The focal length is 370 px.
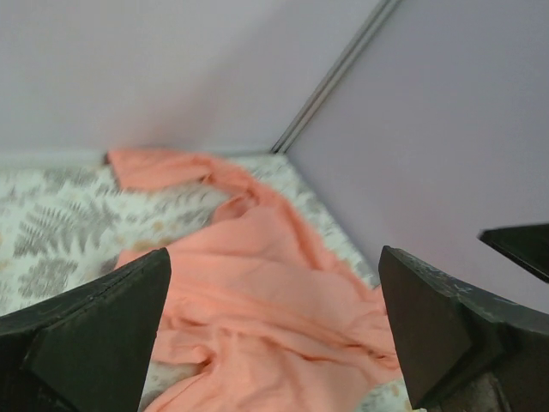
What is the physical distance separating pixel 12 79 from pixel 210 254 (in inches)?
13.80

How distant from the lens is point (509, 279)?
718mm

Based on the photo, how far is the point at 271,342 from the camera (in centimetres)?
57.9

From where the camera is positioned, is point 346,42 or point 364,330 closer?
point 364,330

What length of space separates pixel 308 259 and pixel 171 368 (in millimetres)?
357

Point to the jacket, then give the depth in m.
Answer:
[258, 284], 0.604 m

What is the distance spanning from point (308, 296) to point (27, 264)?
0.42 metres

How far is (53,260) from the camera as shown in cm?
49.3

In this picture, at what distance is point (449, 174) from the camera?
0.77 metres

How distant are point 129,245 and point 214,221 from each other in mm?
163

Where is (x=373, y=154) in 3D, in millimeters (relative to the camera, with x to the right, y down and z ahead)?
(234, -120, 869)

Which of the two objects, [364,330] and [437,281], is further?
[364,330]

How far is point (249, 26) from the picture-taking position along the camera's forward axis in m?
0.63

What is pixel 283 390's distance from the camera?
1.734 feet

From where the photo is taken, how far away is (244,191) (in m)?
0.78

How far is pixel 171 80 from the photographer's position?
2.058ft

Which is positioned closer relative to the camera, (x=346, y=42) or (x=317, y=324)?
(x=317, y=324)

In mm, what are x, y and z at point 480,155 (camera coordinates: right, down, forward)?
(410, -100, 722)
